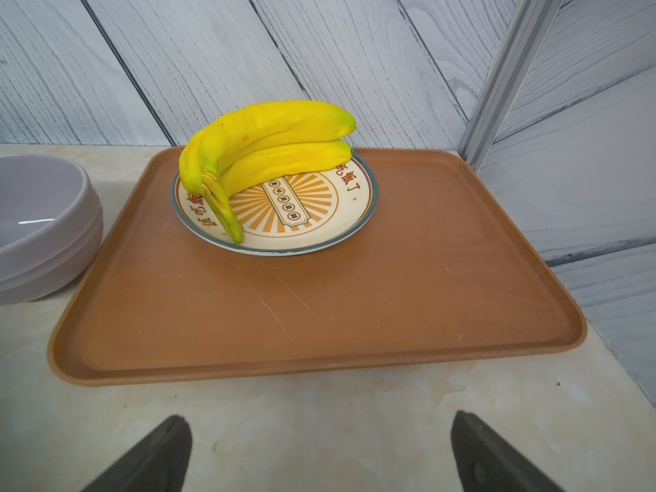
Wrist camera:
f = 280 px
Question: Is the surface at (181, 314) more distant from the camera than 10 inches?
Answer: No

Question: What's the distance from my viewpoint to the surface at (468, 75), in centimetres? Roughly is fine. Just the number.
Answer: 38

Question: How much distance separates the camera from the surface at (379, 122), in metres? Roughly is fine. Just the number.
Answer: 0.40

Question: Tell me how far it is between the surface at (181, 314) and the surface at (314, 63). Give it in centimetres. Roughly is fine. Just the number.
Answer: 31

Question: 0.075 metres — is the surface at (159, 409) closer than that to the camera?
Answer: No

